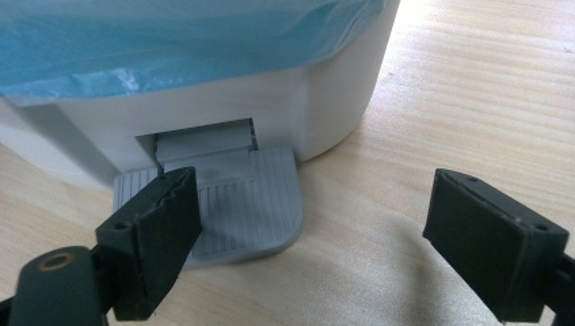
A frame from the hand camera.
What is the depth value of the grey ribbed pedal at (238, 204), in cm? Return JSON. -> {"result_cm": 10.2}
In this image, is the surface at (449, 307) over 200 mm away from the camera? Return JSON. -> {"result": false}
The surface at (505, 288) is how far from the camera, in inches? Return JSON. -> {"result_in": 2.6}
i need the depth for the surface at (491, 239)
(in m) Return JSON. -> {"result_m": 0.068}
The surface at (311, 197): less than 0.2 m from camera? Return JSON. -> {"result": true}
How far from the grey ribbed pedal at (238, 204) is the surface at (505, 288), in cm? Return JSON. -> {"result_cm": 7.6}
